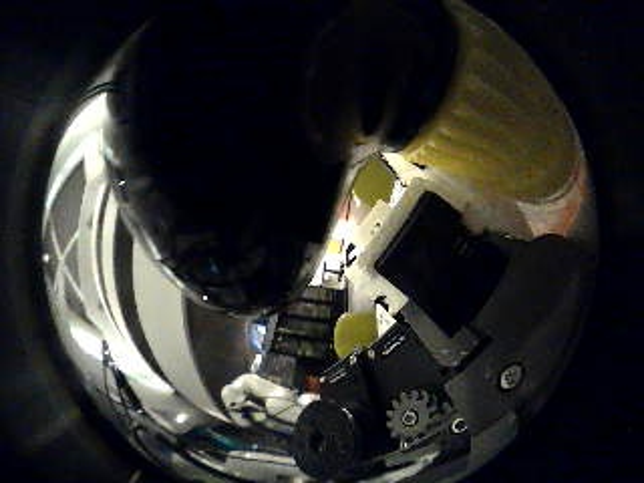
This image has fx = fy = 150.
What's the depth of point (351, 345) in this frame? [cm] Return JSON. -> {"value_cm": 92.0}
